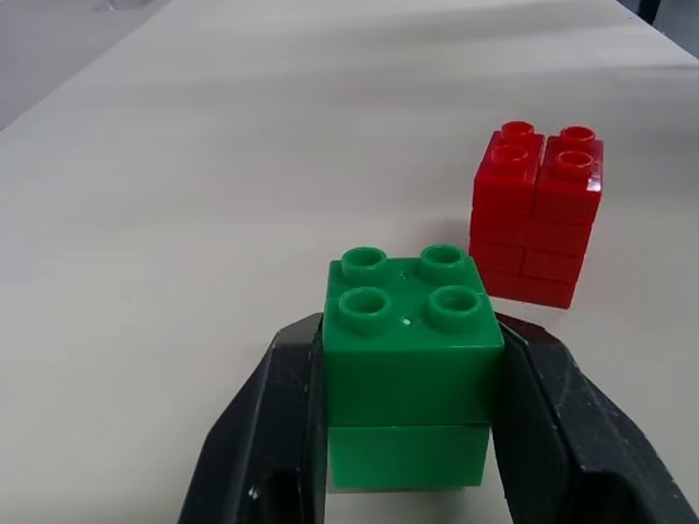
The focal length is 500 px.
> Can I get the width of the green block (inches)?
Around 1.1 inches, I'd say.
> I'd like the distance from the camera to the green block. Give it in inches.
That's 3.2 inches.
